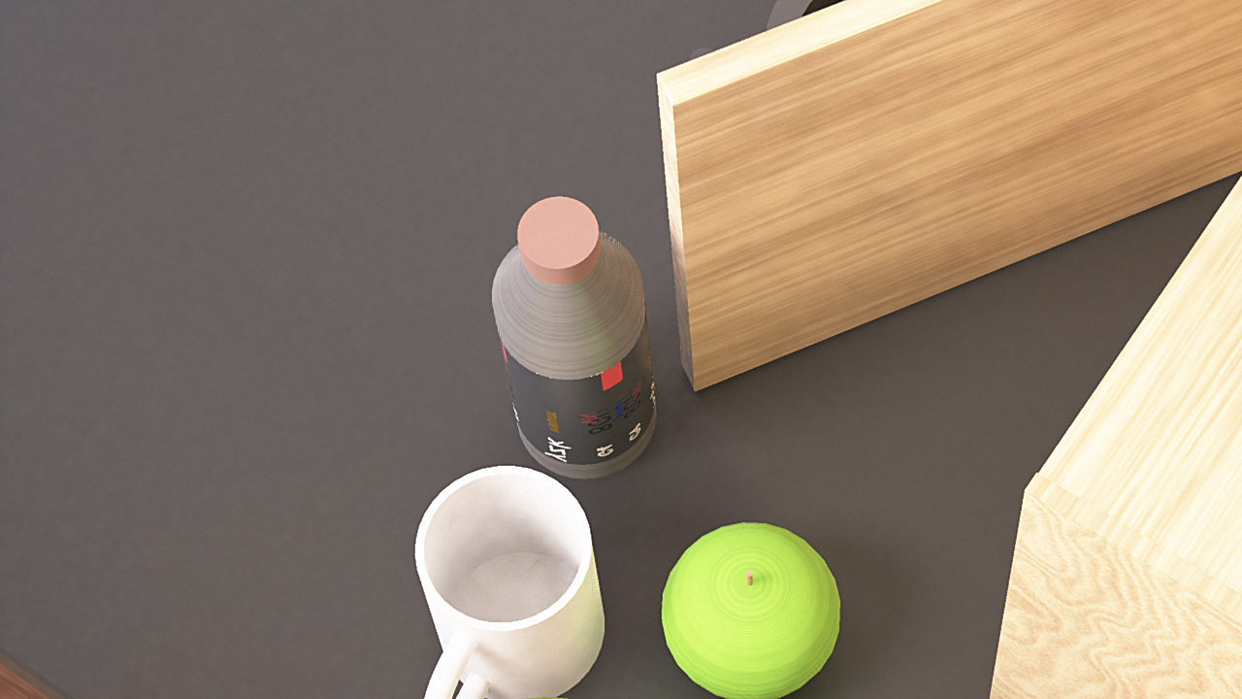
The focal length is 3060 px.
Does the bottle at column 574, row 342 lie beyond 74 centimetres of the camera?
=> Yes.
Estimate the distance from the camera to the surface at column 799, row 52. Report lengths in centimeters.
=> 106.4 centimetres.
What's the depth to the surface at column 642, row 662? Report lengths in centimeters.
=> 122.8 centimetres.
As seen in the photo, which lies farther from the camera: the surface at column 591, row 343 or the surface at column 1171, row 557?
=> The surface at column 591, row 343.
